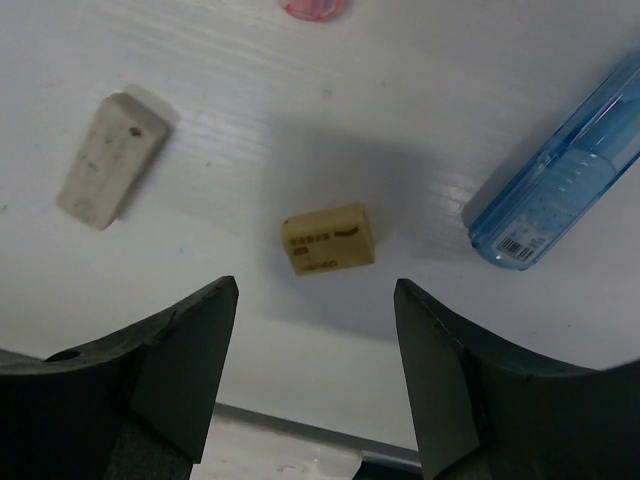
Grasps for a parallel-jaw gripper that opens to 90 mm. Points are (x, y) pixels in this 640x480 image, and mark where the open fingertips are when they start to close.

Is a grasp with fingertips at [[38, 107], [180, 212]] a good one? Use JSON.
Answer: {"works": true}

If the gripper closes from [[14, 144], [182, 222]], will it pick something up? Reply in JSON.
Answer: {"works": true}

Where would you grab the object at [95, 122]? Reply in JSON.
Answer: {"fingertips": [[58, 128], [164, 199]]}

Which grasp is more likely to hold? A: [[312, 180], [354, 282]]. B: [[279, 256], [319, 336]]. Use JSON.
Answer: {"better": "A", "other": "slips"}

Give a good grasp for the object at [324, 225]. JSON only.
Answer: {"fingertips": [[314, 182], [336, 283]]}

